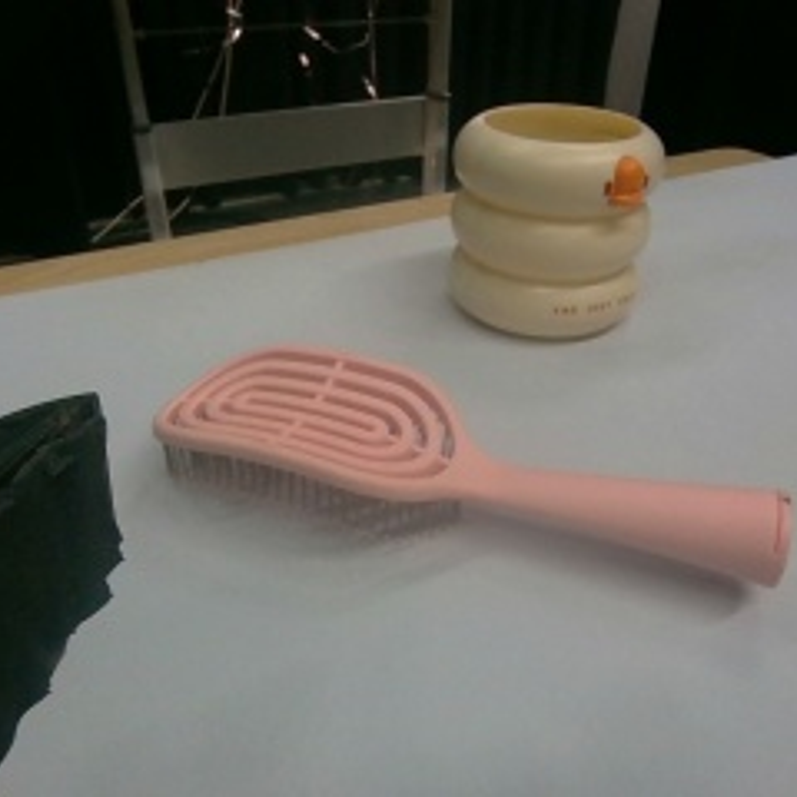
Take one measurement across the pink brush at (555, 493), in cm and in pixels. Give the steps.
Physical size: about 21.4 cm
Opposite edges: (183, 393), (786, 555)
Size in the image = sqrt((786 - 183)^2 + (555 - 393)^2) = 624 px
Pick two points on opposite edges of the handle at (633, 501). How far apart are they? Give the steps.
Physical size: about 9.9 cm
Opposite edges: (481, 461), (789, 543)
Size in the image = sqrt((789 - 481)^2 + (543 - 461)^2) = 319 px
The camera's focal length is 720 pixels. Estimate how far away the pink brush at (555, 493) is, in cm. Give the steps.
Depth = focal length * physical size / size in the image = 720 * 21.4 / 624 = 24.7 cm
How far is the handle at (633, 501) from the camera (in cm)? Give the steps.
Depth = focal length * physical size / size in the image = 720 * 9.9 / 319 = 22.3 cm
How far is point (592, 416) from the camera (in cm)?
32.1
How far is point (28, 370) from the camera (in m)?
0.35
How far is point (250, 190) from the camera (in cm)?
217.8
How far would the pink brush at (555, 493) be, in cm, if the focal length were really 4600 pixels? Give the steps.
Depth = focal length * physical size / size in the image = 4600 * 21.4 / 624 = 157.8 cm
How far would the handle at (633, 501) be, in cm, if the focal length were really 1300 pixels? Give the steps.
Depth = focal length * physical size / size in the image = 1300 * 9.9 / 319 = 40.3 cm
